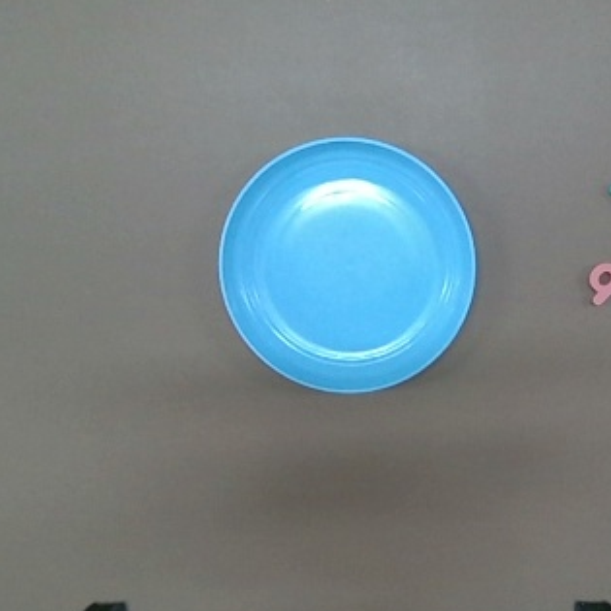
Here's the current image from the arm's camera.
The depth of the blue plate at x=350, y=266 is 600 millimetres.
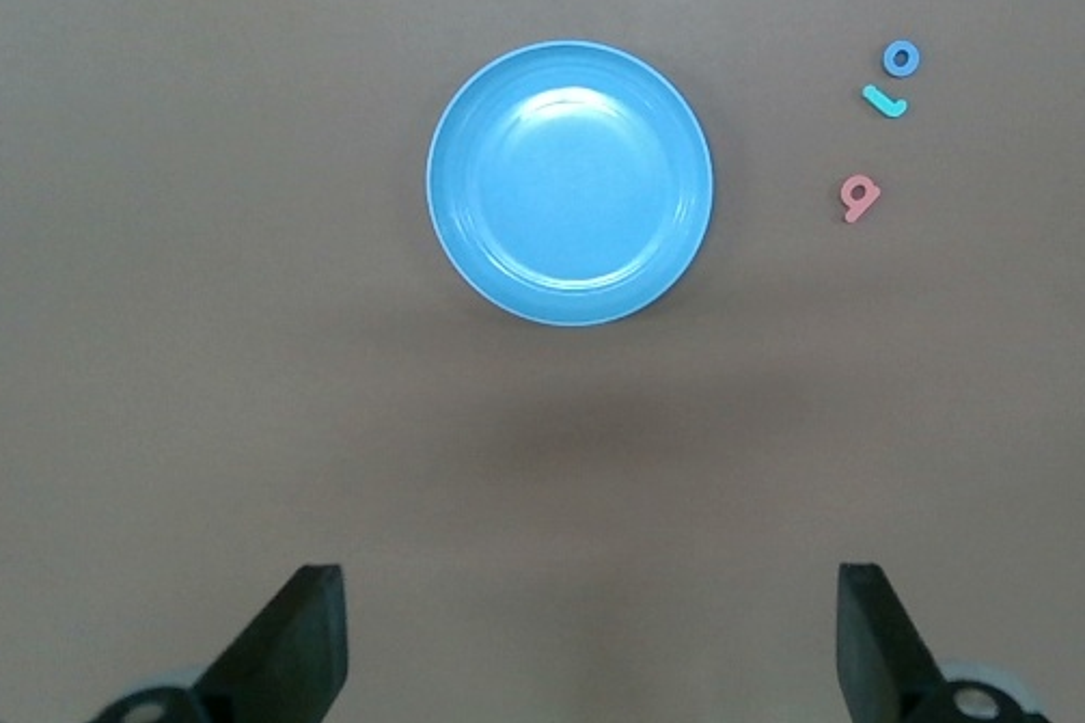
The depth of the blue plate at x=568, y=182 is 598 millimetres.
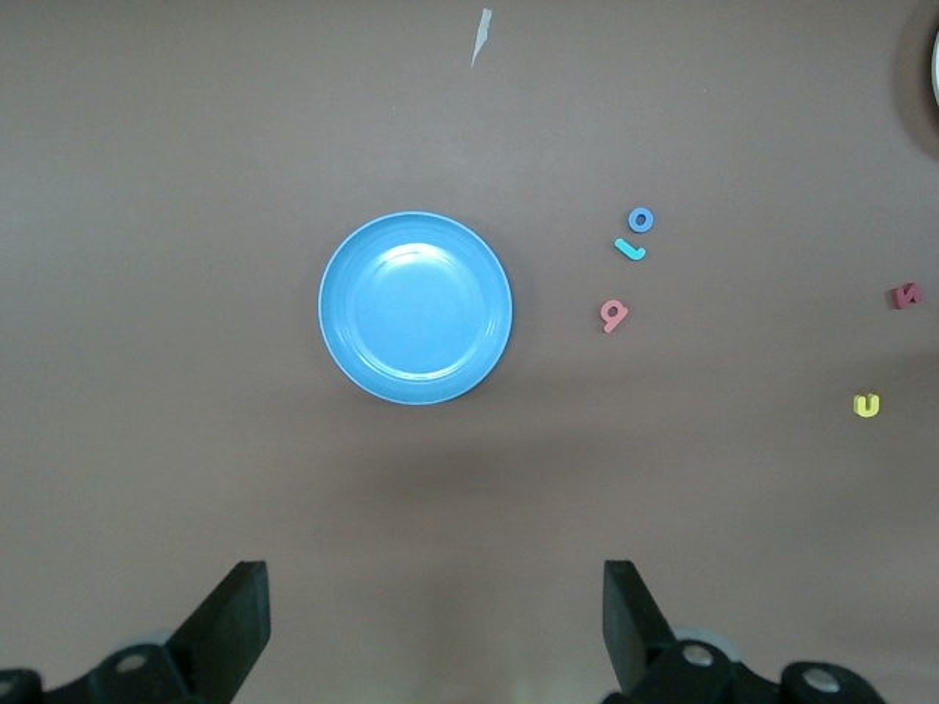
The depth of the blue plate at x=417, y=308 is 599 millimetres.
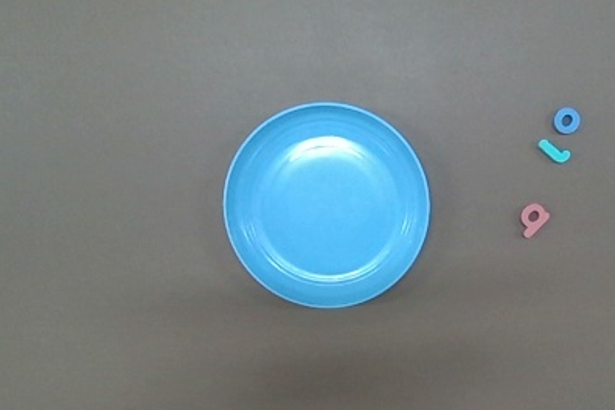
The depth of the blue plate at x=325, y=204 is 597 millimetres.
